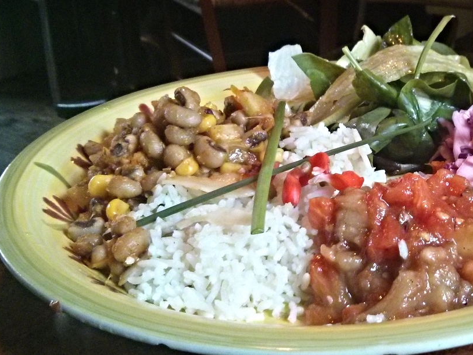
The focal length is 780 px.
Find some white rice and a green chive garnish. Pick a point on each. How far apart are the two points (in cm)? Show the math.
White rice: pixel (231, 246), depth ≈ 28.9 cm
Green chive garnish: pixel (275, 171), depth ≈ 30.1 cm
Difference in the image plane ≈ 3.2 cm
Depth difference = 30.1 - 28.9 = 1.2 cm
Straight-line distance = √(difference in the image plane² + depth difference²) = √(3.2² + 1.2²) = 3.4 cm
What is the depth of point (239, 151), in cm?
33.0
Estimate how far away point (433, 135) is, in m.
0.373
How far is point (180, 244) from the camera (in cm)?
29.2
